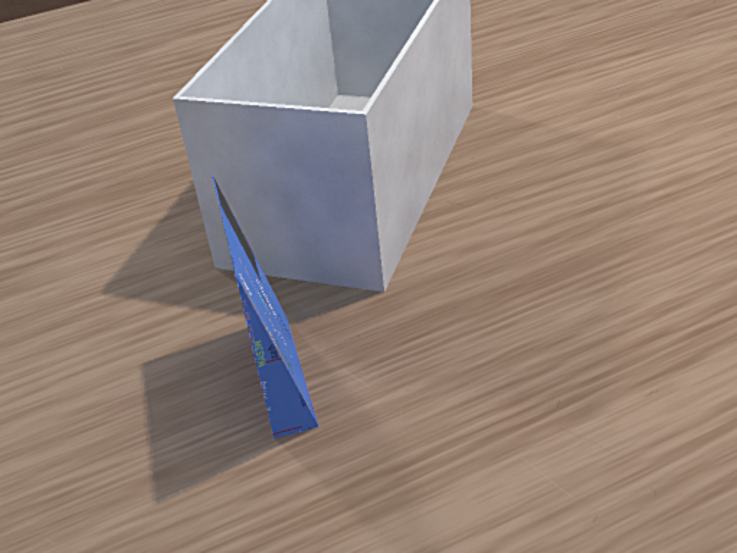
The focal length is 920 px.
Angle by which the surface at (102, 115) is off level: 0°
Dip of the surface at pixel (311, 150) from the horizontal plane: 90°
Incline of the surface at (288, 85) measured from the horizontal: 90°
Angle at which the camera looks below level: 39°
